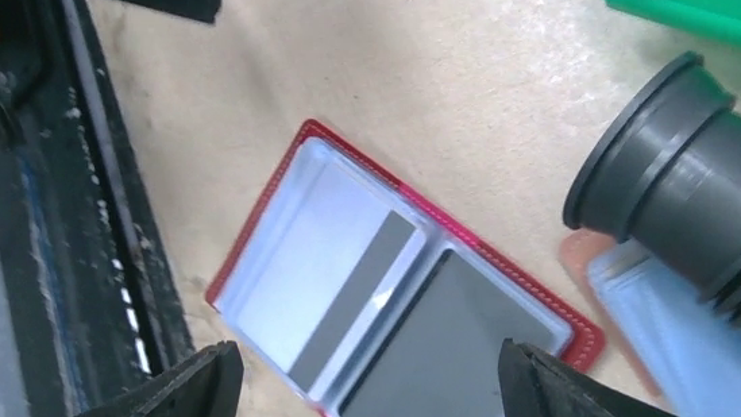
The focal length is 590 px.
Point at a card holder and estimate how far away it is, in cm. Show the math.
Location: (308, 170)
Edges: (323, 414), (462, 226)
Apparent span = sqrt((462 - 323)^2 + (414 - 226)^2) = 234 px
Real span: about 9.8 cm
Distance = focal length * real span / apparent span = 590 * 9.8 / 234 = 24.7 cm
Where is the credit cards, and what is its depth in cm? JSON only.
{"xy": [327, 277], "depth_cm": 24.5}
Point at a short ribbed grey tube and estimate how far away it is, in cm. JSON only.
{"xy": [740, 223], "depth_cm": 12.9}
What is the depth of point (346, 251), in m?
0.241
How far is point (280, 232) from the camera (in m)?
0.256
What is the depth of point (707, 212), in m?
0.132
